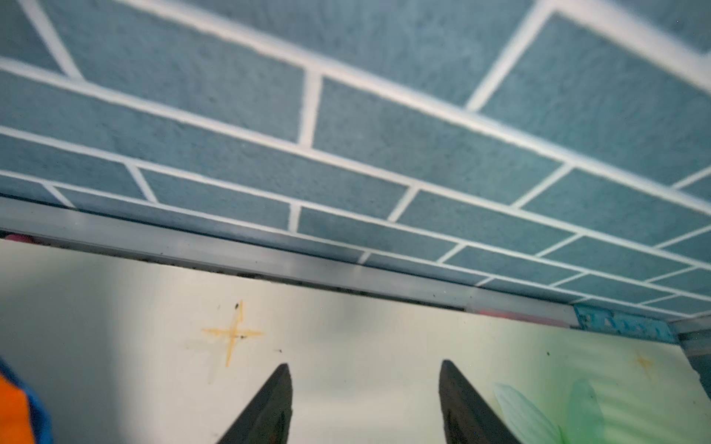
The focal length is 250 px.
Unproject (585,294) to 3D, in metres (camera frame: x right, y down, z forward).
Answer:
(0.228, 0.060, 0.254)

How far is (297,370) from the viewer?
0.507 feet

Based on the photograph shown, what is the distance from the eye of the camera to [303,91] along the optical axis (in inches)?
3.97

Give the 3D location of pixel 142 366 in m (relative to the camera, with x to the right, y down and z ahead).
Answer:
(-0.118, 0.068, 0.134)

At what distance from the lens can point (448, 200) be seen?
149 mm

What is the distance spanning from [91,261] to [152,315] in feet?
0.166

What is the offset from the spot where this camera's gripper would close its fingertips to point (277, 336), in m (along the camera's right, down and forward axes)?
(-0.053, 0.013, 0.067)

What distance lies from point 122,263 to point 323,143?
0.147 metres

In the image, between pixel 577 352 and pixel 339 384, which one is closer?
pixel 339 384

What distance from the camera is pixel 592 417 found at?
20.4cm

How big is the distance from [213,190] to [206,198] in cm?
1.1

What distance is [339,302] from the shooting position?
186 mm

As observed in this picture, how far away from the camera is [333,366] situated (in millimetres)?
162

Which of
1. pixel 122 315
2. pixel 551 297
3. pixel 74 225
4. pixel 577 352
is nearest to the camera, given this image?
pixel 122 315

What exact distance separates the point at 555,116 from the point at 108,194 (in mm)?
251

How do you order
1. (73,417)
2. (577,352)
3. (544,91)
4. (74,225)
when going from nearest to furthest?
(544,91) → (73,417) → (74,225) → (577,352)

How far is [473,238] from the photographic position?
181 millimetres

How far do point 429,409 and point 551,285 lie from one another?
169 mm

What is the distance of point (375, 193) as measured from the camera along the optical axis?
0.486 ft

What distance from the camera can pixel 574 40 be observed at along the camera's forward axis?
81 mm

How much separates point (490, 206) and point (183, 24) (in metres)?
0.162

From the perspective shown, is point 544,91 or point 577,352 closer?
point 544,91

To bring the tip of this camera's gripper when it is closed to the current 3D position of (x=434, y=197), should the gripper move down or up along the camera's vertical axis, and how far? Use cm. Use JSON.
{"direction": "up", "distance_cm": 6.9}

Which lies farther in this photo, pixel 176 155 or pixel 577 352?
pixel 577 352

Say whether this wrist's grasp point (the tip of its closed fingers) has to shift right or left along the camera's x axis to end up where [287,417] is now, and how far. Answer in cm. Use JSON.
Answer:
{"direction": "left", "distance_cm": 2.5}

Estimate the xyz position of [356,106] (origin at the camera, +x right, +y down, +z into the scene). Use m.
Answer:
(-0.002, -0.049, 0.105)

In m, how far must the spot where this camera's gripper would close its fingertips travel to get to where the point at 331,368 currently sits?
0.076
